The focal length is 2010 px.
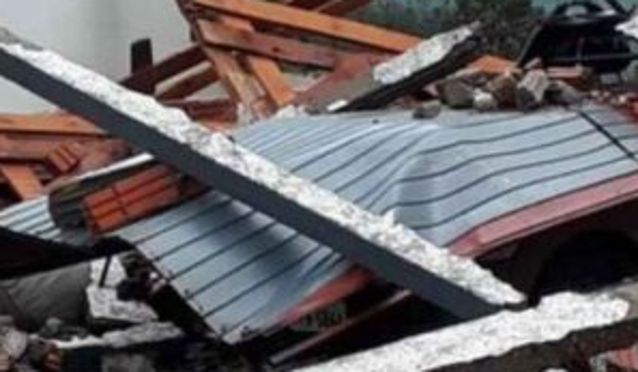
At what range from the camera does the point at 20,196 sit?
1490cm

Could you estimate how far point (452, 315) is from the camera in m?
9.46

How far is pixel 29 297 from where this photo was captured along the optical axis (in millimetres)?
13005

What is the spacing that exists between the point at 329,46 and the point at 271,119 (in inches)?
132

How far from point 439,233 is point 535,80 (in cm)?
202

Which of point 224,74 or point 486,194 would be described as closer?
point 486,194

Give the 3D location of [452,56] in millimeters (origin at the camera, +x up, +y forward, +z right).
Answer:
(847, 13167, 874)

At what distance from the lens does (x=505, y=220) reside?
10.1 m

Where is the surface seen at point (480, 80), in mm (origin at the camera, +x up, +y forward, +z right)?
(656, 12481, 1003)

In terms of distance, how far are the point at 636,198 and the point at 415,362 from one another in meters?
2.29

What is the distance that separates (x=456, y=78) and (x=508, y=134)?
203 centimetres

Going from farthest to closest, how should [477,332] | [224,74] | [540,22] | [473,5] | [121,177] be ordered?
[473,5], [224,74], [540,22], [121,177], [477,332]

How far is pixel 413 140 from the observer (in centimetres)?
1085

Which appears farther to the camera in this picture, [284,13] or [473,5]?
[473,5]

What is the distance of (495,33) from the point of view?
15119 millimetres

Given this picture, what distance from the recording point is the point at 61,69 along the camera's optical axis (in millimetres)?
11577

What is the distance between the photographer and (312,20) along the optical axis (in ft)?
54.3

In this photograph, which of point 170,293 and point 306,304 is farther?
point 170,293

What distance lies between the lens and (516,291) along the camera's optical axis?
389 inches

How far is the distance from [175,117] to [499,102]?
1.97 meters

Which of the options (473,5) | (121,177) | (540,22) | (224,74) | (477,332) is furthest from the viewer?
(473,5)

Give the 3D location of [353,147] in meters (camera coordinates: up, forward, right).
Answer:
(0.21, 11.12, 0.19)

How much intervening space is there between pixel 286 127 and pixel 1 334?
214cm
